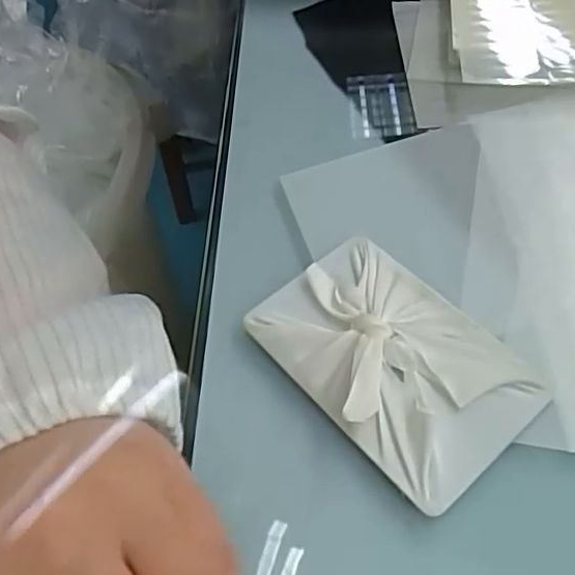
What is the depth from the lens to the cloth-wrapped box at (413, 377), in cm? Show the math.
Edge pixels: (305, 269), (496, 460)
True size parallel to the image plane ≈ 10.8 cm
Size in pixels = √((496 - 305)² + (460 - 269)²) = 270 px
Focal length ≈ 630 px
Distance = focal length · true size / size in pixels = 630 · 10.8 / 270 = 25.2 cm
